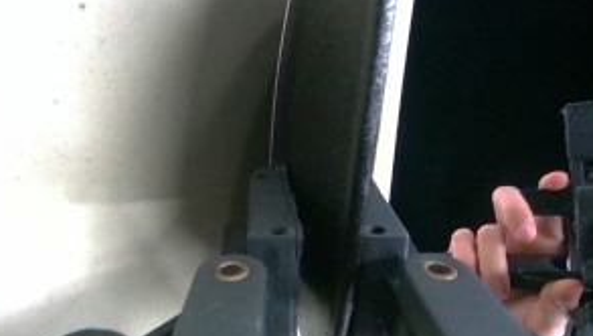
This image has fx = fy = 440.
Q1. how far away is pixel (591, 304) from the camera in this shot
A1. About 0.24 m

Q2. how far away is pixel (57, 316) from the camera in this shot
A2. About 0.09 m

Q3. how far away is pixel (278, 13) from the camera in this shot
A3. About 0.16 m

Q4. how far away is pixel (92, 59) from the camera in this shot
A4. About 0.09 m

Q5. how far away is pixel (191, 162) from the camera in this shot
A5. About 0.13 m

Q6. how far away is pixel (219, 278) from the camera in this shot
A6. About 0.07 m

